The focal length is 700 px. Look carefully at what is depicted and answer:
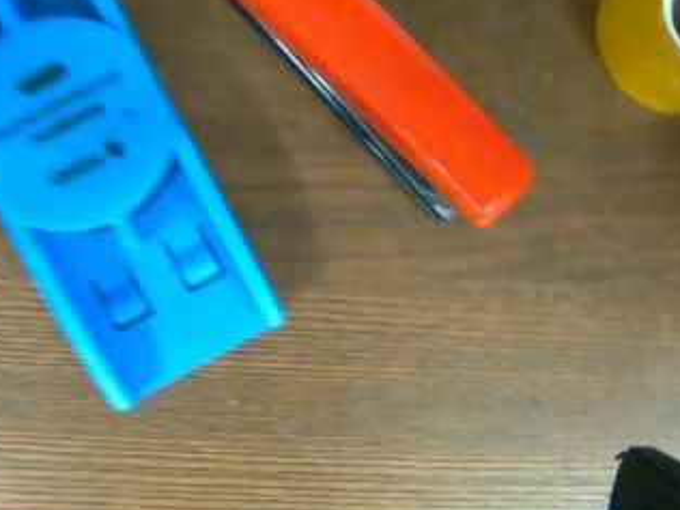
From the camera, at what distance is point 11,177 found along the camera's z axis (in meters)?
0.165

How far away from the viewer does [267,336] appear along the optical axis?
20.4cm

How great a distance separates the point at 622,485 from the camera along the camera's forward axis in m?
0.098

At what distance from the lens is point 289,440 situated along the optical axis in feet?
0.674

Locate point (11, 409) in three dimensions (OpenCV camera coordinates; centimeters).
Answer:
(-9.4, 4.4, 19.2)

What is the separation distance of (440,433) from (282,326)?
0.057m

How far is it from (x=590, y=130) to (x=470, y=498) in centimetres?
11.7

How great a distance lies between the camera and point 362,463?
20.9cm

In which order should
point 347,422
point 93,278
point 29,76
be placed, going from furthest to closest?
point 347,422
point 93,278
point 29,76

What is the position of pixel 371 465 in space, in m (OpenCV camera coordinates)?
(0.009, 0.062, 0.210)

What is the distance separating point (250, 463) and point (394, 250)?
2.97 inches

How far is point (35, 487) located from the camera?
194 millimetres

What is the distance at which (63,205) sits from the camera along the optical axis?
16.7 centimetres

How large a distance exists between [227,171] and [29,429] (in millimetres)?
93

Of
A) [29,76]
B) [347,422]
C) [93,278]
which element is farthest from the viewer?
[347,422]

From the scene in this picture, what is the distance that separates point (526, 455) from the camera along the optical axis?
21.8cm

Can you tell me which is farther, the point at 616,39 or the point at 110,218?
the point at 616,39

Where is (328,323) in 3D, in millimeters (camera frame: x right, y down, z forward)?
(-4, 20, 206)

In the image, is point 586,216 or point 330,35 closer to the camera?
point 330,35

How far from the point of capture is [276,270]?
8.01 inches

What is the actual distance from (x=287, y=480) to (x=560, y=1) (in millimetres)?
165

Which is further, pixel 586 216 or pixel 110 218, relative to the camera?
pixel 586 216
